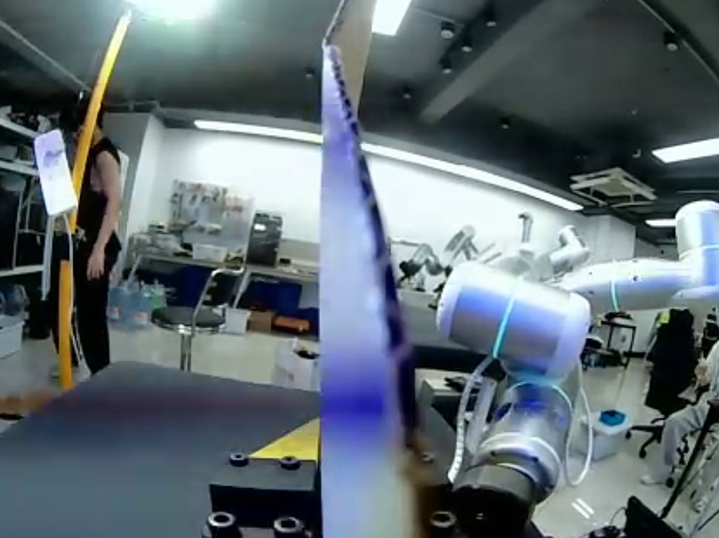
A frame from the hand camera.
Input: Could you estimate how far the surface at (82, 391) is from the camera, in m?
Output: 0.45 meters
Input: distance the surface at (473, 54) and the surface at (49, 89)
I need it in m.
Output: 5.08 meters
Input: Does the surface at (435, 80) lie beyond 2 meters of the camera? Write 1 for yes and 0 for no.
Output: 1
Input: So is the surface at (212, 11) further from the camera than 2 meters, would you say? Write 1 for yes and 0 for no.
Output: 1
